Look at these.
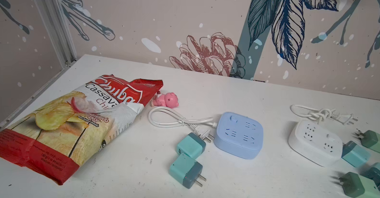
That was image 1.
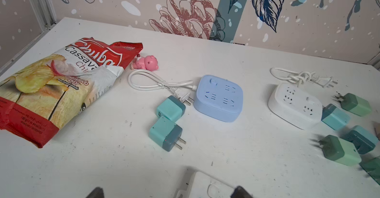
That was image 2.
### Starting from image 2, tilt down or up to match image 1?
up

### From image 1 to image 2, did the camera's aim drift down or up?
down

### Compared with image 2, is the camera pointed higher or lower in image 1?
higher

